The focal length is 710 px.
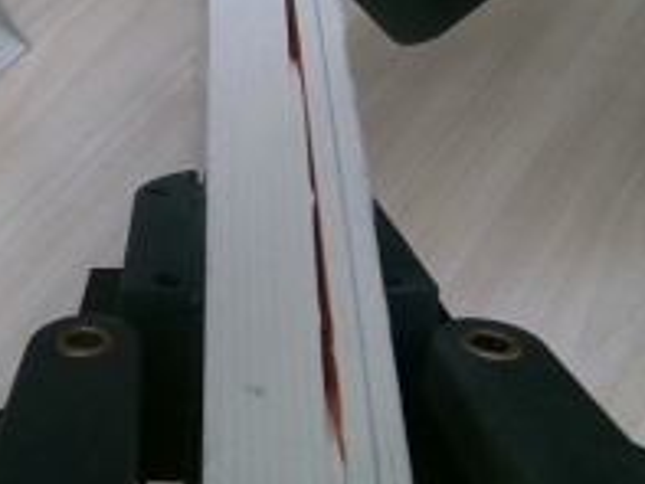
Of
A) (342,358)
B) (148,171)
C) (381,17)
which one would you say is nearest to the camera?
(342,358)

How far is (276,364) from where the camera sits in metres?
0.068

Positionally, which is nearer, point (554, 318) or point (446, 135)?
point (554, 318)

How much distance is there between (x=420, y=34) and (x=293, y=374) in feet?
0.429

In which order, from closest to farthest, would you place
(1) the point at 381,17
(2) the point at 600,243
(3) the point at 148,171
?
(1) the point at 381,17 → (3) the point at 148,171 → (2) the point at 600,243

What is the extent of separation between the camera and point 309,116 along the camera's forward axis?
8.7cm

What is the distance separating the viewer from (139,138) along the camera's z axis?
235mm

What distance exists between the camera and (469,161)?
25.6 cm

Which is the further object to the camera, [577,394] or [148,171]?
[148,171]

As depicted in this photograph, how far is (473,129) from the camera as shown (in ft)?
0.857

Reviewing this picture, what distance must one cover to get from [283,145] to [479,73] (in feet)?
0.668

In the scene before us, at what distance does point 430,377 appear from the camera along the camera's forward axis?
7.7 centimetres

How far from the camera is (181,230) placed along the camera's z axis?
0.303 feet

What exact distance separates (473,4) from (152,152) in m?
0.112

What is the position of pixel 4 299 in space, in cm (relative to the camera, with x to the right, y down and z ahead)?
(-9.6, 1.8, 20.4)

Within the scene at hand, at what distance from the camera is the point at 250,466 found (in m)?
0.063

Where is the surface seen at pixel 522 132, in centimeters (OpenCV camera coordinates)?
(6.9, -3.9, 26.5)

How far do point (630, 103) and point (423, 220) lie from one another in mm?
96

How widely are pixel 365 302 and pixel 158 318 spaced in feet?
0.077

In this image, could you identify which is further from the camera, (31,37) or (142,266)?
(31,37)

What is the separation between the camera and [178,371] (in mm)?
80

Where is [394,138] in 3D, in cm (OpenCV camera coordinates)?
(2.4, -3.6, 25.4)
